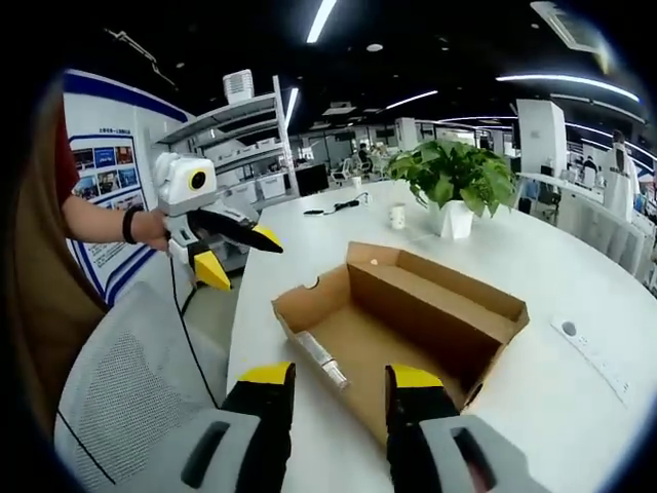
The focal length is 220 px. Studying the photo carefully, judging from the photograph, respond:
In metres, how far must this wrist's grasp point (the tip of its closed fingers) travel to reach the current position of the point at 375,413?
0.162

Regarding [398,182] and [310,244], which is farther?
[398,182]

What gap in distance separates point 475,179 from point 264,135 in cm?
445.5

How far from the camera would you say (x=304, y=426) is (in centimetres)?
21.9

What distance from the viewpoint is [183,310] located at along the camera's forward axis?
177.2cm

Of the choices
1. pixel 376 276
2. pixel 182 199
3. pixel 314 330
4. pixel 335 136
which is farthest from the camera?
pixel 335 136

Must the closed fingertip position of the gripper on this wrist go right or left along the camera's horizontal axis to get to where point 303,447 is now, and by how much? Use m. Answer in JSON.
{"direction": "left", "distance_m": 0.055}

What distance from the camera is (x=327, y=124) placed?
5375mm

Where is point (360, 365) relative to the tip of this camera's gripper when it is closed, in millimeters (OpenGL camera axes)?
(21, -91, -165)

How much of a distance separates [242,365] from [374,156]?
231.82 inches

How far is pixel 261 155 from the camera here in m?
2.190

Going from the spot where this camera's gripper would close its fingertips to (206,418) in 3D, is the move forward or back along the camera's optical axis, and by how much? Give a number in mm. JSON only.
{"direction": "back", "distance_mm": 77}

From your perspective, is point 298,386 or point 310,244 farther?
point 310,244

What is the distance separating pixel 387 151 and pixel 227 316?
5648mm

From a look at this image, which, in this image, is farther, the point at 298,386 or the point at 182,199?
the point at 298,386

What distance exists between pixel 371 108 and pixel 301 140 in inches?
88.46

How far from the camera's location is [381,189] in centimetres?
138.6

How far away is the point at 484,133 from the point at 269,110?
5.707 metres

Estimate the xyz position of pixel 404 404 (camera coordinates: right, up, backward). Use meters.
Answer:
(0.026, -0.055, -0.071)

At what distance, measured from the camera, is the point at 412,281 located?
41.2cm

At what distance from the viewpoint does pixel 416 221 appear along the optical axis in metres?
0.772

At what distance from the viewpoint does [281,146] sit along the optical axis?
75.50 inches

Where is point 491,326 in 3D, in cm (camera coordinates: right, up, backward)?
(20.0, -8.0, -22.6)

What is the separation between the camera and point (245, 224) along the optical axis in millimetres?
255

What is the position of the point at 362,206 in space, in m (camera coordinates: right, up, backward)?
(0.120, 0.292, -1.057)

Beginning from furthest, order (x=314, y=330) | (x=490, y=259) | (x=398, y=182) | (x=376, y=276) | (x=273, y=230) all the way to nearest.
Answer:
(x=398, y=182)
(x=273, y=230)
(x=490, y=259)
(x=314, y=330)
(x=376, y=276)

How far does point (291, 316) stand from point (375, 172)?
5.417 meters
